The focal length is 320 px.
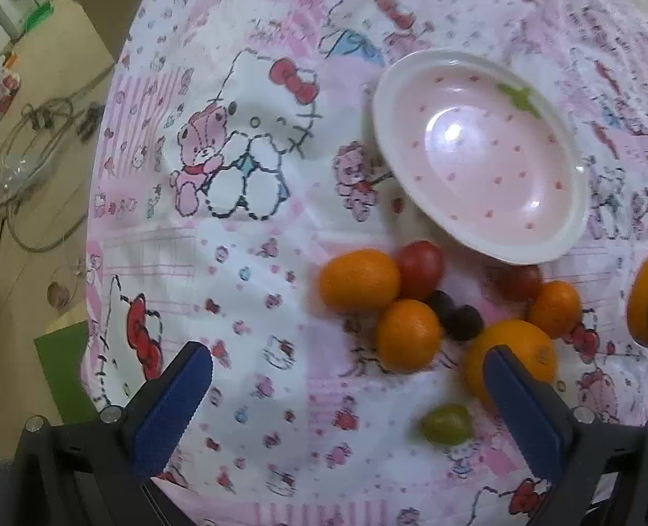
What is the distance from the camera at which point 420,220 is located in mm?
209

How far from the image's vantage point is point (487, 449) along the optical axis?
0.170 m

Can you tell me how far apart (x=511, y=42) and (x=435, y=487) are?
1.365ft

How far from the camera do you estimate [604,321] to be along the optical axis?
0.191m

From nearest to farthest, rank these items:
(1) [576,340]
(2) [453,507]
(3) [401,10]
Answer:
1. (2) [453,507]
2. (1) [576,340]
3. (3) [401,10]

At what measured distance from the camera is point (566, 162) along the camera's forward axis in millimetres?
219

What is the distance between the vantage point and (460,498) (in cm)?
15.6

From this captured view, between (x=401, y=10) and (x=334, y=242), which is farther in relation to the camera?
(x=401, y=10)

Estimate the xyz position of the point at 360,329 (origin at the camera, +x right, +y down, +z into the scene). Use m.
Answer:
(0.022, 0.040, 0.191)

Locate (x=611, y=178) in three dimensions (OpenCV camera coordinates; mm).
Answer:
(288, -84, 217)

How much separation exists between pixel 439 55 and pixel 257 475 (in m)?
0.343

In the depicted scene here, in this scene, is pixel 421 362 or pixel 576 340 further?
pixel 576 340

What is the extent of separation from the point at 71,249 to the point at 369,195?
35.06 inches

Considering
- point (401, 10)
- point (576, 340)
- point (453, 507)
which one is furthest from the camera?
point (401, 10)

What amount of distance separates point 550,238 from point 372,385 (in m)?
0.169

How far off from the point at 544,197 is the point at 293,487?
287 mm

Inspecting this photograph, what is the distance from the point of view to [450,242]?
208mm

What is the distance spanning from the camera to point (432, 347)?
16.3 centimetres

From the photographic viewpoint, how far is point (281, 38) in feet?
0.710

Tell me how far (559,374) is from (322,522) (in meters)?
0.199

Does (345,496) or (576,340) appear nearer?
(345,496)

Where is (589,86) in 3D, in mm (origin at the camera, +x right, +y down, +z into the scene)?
(330, -222, 251)

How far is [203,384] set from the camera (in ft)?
0.338
